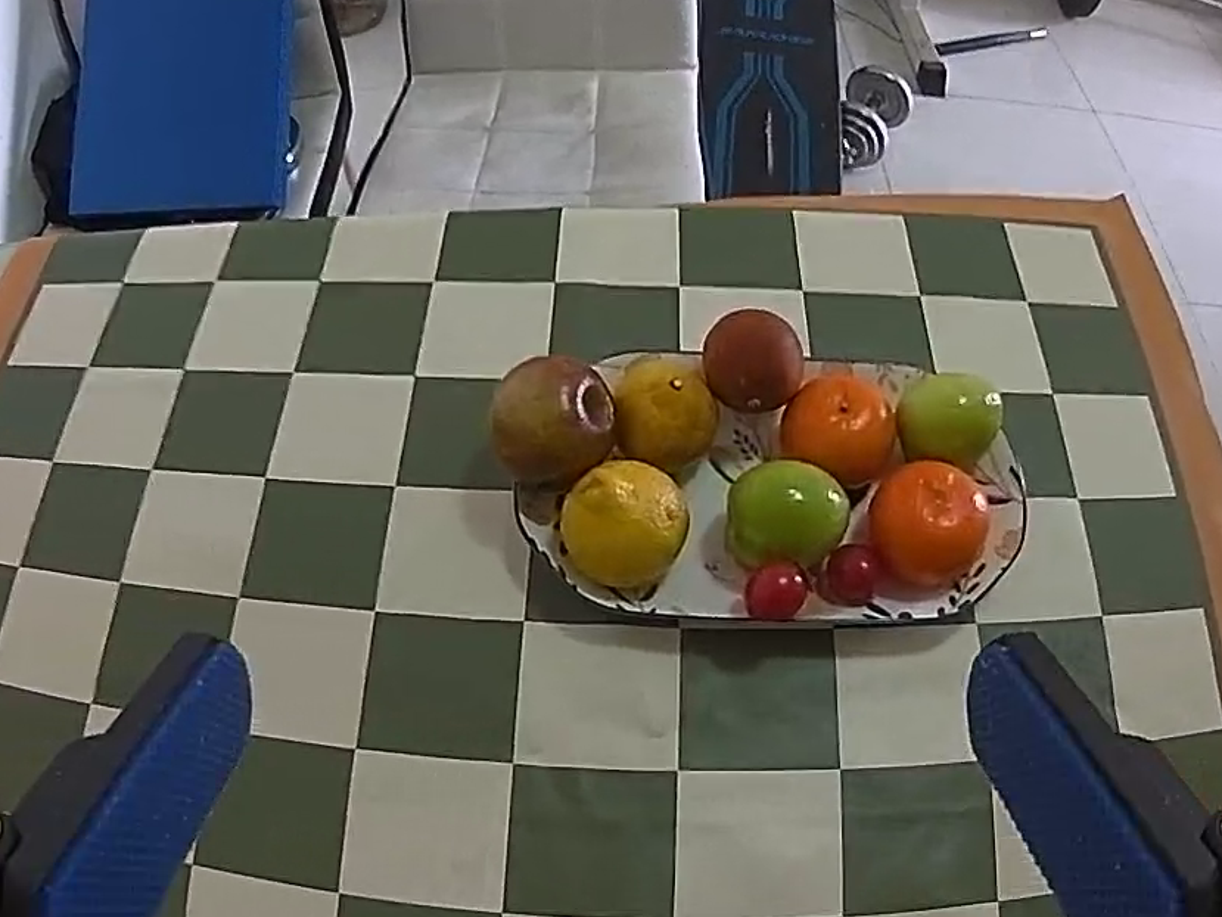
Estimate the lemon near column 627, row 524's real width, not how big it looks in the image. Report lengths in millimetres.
around 60 mm
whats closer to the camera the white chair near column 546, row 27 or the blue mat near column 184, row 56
the blue mat
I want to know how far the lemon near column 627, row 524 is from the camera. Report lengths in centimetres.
around 41.0 cm
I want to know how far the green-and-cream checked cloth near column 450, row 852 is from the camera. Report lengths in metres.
around 0.380 m
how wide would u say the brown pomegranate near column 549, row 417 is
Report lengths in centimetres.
around 6.2 cm
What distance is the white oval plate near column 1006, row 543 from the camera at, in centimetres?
around 43.9 cm
